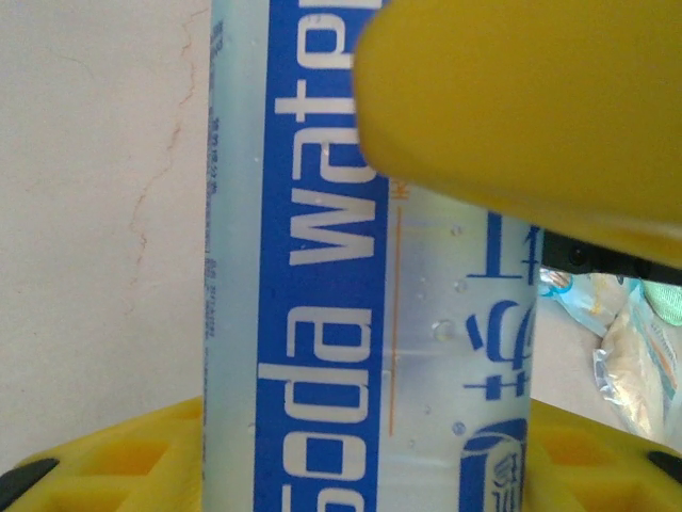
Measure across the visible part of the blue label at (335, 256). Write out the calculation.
Real size ≈ 1.5 cm
Endpoints: (261, 254), (385, 258)
Size in the image = √((385 - 261)² + (258 - 254)²) = 124 px
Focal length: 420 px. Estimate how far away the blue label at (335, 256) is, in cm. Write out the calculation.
Depth = focal length × real size / size in the image = 420 × 1.5 / 124 = 5.1 cm
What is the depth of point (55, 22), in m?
0.198
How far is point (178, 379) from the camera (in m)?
0.168
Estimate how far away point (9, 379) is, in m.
0.142
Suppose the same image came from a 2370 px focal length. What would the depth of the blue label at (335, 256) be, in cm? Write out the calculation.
Depth = focal length × real size / size in the image = 2370 × 1.5 / 124 = 28.7 cm
